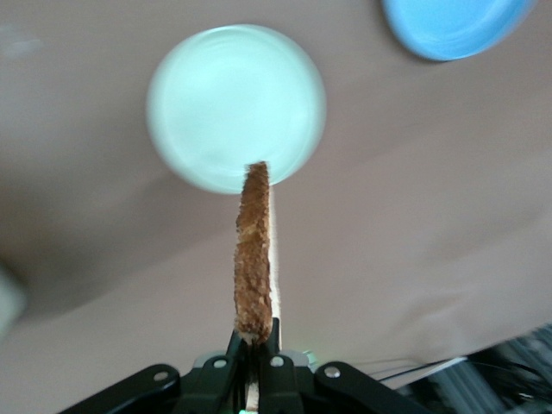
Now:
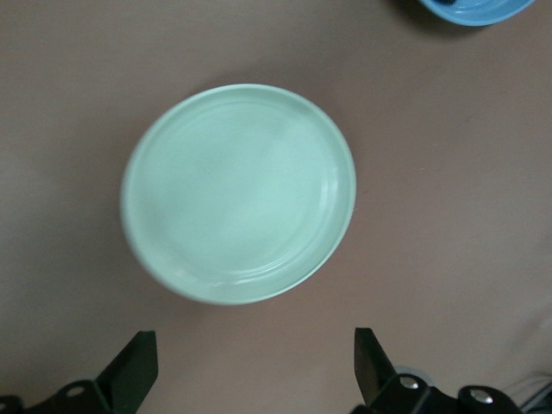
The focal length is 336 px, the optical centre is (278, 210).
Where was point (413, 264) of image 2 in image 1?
[340, 219]
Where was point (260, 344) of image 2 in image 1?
[208, 234]
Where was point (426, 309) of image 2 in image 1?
[339, 261]
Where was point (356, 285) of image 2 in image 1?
[293, 218]
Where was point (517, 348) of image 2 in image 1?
[399, 327]
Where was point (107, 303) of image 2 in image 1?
[112, 151]
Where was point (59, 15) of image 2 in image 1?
out of view
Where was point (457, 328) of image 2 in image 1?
[359, 288]
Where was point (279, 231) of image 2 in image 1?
[252, 148]
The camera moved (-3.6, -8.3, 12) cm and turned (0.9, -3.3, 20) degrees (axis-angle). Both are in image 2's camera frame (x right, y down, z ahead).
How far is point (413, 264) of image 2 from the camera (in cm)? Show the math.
In image 1: (340, 219)
Lens distortion: small
With the camera's turn undone = (340, 219) rotated by (-0.9, 3.3, -20) degrees = (360, 199)
Disparity in y = 199 - 264 = -65 px
Pixels from centre = 199 - 210 = -11 px
Depth = (focal length · move down - pixels from centre · move ahead) / disparity = (336 · (-8.3) - (-11) · 12) / (-65) = (-2788.8 - (-132)) / (-65) = -2656.8 / (-65) = 40.9 cm
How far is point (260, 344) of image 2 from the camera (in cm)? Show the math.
In image 1: (208, 234)
Lens distortion: small
With the camera's turn undone = (208, 234) rotated by (-0.9, 3.3, -20) degrees = (241, 258)
Disparity in y = 258 - 344 = -86 px
Pixels from centre = 258 - 210 = 48 px
Depth = (focal length · move down - pixels from centre · move ahead) / disparity = (336 · (-8.3) - 48 · 12) / (-86) = (-2788.8 - 576) / (-86) = -3364.8 / (-86) = 39.1 cm
